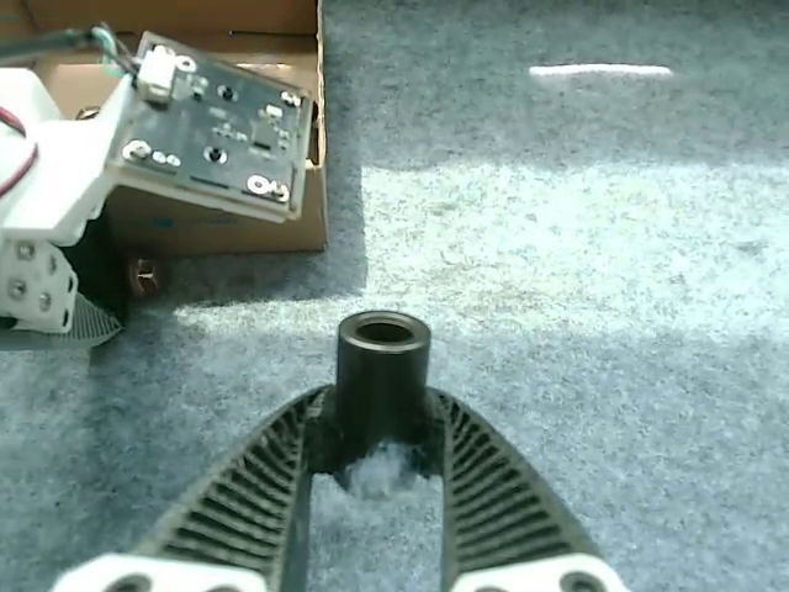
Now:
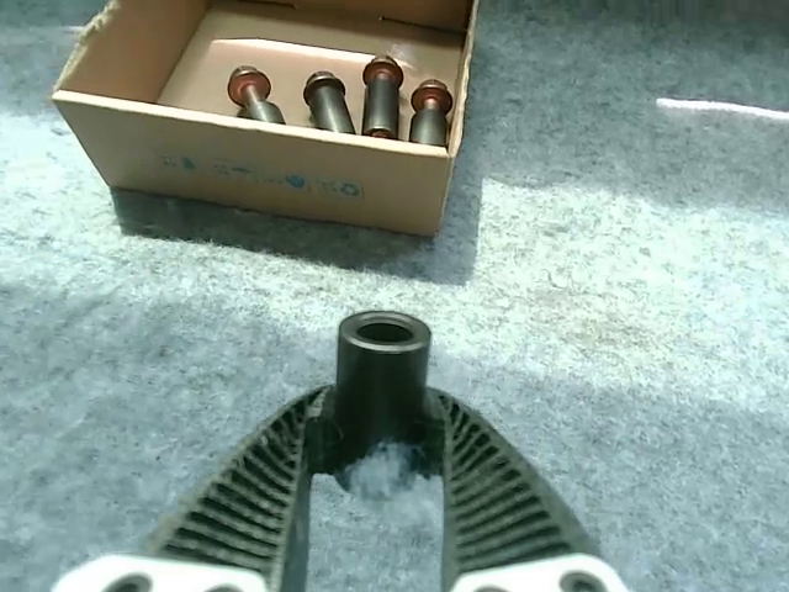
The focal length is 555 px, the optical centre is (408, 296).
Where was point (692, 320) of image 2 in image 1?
[582, 276]
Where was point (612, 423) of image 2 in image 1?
[515, 388]
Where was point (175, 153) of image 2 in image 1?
hidden
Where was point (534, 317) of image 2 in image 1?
[431, 297]
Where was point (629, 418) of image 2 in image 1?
[531, 380]
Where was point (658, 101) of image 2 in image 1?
[531, 70]
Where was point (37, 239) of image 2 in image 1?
out of view
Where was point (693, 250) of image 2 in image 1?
[577, 210]
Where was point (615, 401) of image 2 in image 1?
[517, 366]
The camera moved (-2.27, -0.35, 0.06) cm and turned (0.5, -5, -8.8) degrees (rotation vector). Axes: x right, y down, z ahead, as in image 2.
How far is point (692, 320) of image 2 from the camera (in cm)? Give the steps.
Same point in image 1: (582, 276)
Lens distortion: small
Corrected for the turn = (582, 276) rotated by (-0.5, 5, 8.8) degrees = (637, 312)
Parallax in x = 637 - 692 = -55 px
Pixels from centre = 637 - 408 = 229 px
Depth = (focal length * move right - pixels from centre * move ahead) / parallax = (555 * (-2.27) - 229 * 0.06) / (-55) = (-1259.85 - 13.74) / (-55) = -1273.59 / (-55) = 23.2 cm
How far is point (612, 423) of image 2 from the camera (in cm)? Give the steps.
Same point in image 1: (515, 388)
Lens distortion: small
Corrected for the turn = (515, 388) rotated by (-0.5, 5, 8.8) degrees = (550, 414)
Parallax in x = 550 - 612 = -62 px
Pixels from centre = 550 - 408 = 142 px
Depth = (focal length * move right - pixels from centre * move ahead) / parallax = (555 * (-2.27) - 142 * 0.06) / (-62) = (-1259.85 - 8.52) / (-62) = -1268.37 / (-62) = 20.5 cm
